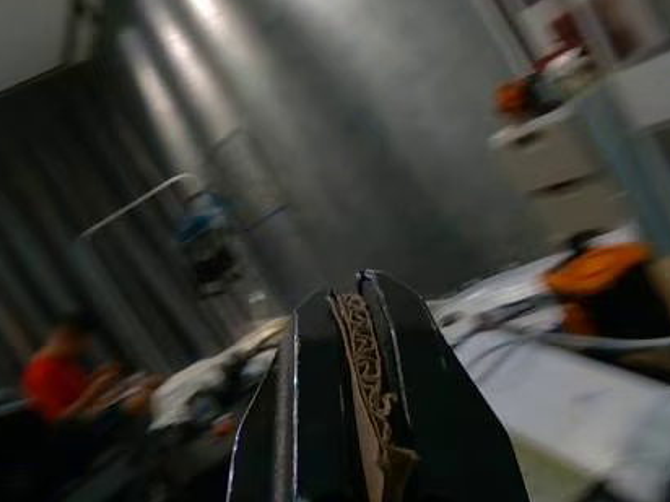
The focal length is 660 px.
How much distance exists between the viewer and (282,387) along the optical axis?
78mm

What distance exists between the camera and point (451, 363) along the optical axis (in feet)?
0.27

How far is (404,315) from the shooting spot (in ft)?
0.28

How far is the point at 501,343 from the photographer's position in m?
0.60

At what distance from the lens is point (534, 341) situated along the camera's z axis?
557mm

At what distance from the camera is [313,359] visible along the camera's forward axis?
0.262 ft
